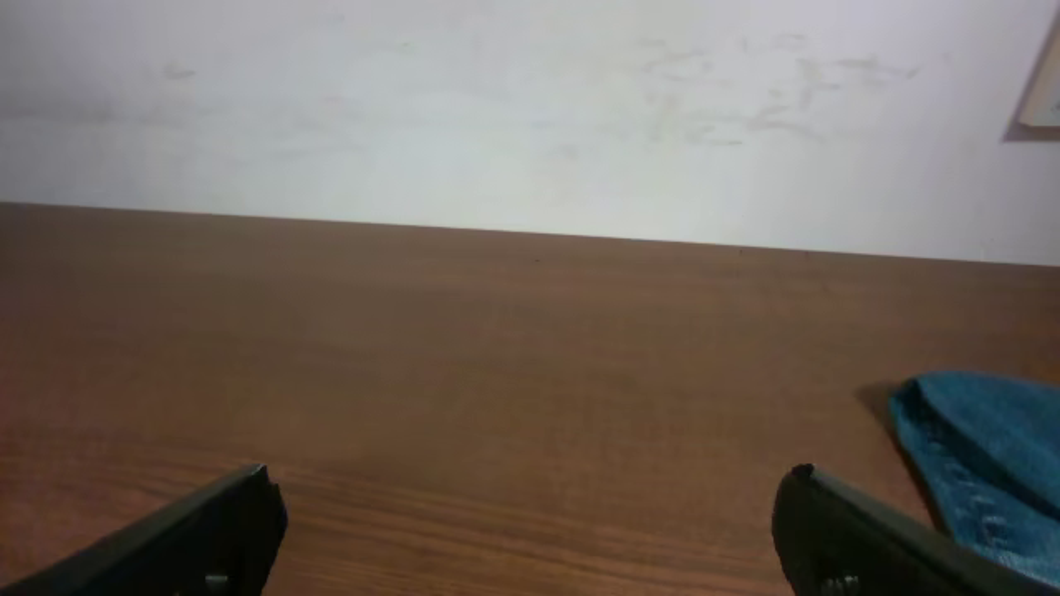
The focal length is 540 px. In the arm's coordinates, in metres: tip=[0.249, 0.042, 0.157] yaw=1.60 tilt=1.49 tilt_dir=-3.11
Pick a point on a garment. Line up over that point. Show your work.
Garment: at (978, 421)
Where the gripper would land: below the image
Gap right in the image ≈ 0.266 m
Gap up in the image ≈ 0.173 m
Image right, in the arm's axes = (cos(yaw), sin(yaw)) = (cos(1.60), sin(1.60)) = (-0.029, 1.000)
Image up, in the arm's axes = (-sin(yaw), cos(yaw)) = (-1.000, -0.029)
Move = gap right × image right + gap up × image up = 0.266 × (-0.029, 1.000) + 0.173 × (-1.000, -0.029) = (-0.181, 0.261) m
New position = tip + move = (0.249, 0.042) + (-0.181, 0.261) = (0.068, 0.303) m
Length of the move = √((-0.181)² + 0.261²) = 0.318 m
Lined up before moving (within 0.02 m)? 0.318 ≥ 0.02, so no
